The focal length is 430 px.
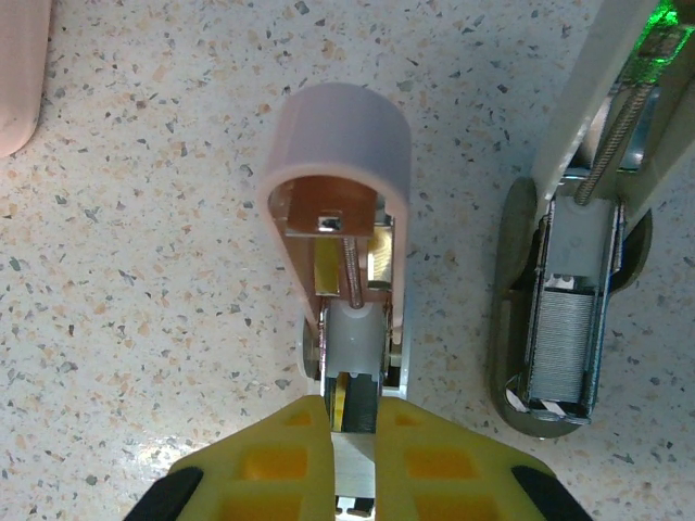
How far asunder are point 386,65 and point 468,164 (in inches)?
1.50

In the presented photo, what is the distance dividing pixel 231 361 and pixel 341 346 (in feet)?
0.14

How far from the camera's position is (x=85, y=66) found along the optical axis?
136 millimetres

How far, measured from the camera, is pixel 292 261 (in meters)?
0.07

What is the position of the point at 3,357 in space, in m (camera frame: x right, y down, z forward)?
(-0.114, 0.031, 0.139)

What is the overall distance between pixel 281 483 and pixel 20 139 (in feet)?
0.46

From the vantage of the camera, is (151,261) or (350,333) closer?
(350,333)

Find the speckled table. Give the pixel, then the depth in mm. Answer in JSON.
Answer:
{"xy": [130, 217], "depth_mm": 134}

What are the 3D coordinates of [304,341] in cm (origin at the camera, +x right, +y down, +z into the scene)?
(-1.1, 1.9, 10.3)

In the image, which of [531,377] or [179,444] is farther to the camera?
[179,444]

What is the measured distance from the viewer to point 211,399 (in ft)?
0.42

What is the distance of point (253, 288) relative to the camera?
128mm

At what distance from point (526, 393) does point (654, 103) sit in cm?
6.7

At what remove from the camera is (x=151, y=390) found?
132 mm

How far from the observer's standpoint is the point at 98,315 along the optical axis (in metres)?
0.14

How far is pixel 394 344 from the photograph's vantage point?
0.338 ft

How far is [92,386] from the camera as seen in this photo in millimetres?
135
